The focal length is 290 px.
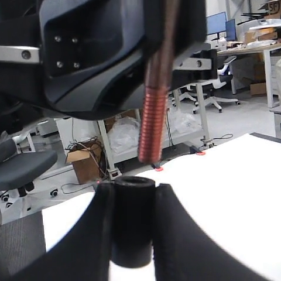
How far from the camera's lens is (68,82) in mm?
145

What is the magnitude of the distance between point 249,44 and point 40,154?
2738mm

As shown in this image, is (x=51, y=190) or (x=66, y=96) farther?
(x=51, y=190)

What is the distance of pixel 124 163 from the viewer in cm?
265.7

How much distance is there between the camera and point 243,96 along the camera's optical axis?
4085mm

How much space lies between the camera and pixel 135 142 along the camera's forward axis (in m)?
2.52

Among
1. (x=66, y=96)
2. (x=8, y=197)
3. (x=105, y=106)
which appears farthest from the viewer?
(x=8, y=197)

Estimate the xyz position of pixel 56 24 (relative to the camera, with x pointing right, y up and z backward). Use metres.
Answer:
(-0.042, 0.058, -0.140)

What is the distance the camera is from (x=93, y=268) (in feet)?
0.22

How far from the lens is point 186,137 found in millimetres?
2575

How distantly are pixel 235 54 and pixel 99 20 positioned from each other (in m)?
3.79

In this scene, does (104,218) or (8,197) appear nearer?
(104,218)

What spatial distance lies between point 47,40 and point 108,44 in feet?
0.12

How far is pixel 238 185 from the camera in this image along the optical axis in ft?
1.93

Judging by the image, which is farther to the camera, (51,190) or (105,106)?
(51,190)

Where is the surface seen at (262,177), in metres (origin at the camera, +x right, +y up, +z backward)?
(0.248, -0.075, -0.593)

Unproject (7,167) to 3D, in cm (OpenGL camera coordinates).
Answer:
(-96.4, -19.6, -206.6)

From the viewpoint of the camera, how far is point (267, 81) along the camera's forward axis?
336.9 centimetres

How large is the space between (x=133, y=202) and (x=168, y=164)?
656 mm

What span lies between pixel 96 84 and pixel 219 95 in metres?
4.24

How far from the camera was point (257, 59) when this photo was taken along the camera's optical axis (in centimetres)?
382.2

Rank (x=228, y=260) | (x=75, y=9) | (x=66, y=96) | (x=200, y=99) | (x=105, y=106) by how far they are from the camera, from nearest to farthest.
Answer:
(x=228, y=260) → (x=75, y=9) → (x=66, y=96) → (x=105, y=106) → (x=200, y=99)

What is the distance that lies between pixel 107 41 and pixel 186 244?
0.306 feet
